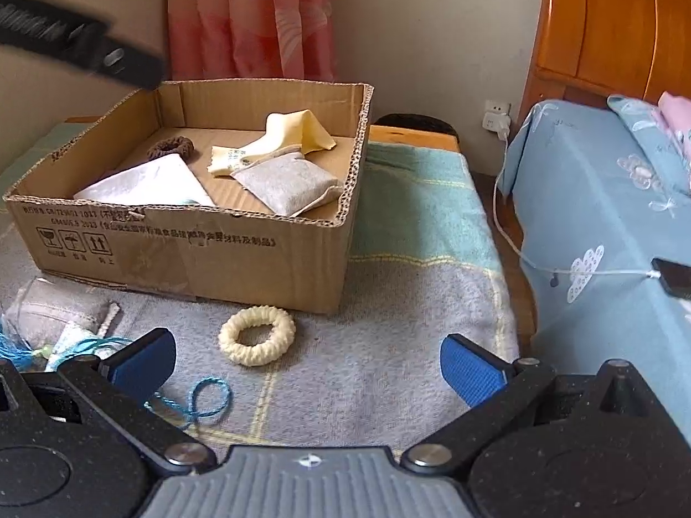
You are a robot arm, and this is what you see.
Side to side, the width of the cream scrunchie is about 4.6 cm.
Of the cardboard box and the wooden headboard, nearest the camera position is the cardboard box.
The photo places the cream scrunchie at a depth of 24.7 cm.
